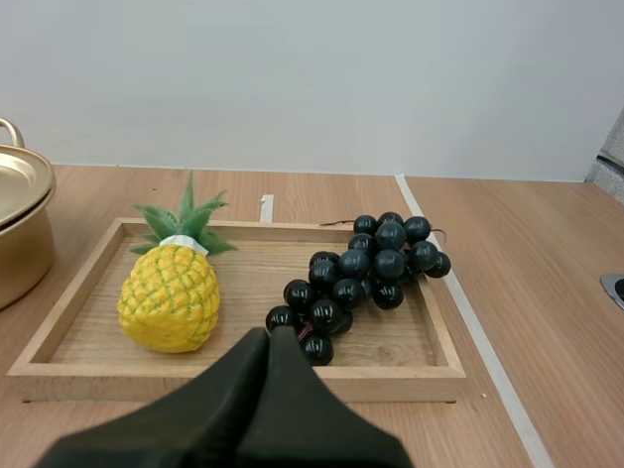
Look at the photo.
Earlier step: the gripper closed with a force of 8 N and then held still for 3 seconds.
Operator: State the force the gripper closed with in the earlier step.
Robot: The gripper closed with a force of 8 N.
Operator: How far away does the tray at (185, 372) sit from the point where this was shot? Don't use digits.
Robot: Nine inches
Operator: how far is the pineapple at (172, 295) from the tray at (185, 372) in real life
Don't use digits.
Robot: Two inches
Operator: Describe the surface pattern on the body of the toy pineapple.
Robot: Green crisscross diamond pattern
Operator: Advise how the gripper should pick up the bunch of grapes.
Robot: Grip the bunch gently near its middle and lift slowly so the grapes don't swing or come loose.
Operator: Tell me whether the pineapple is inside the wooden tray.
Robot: Yes, the pineapple is in the wooden tray.
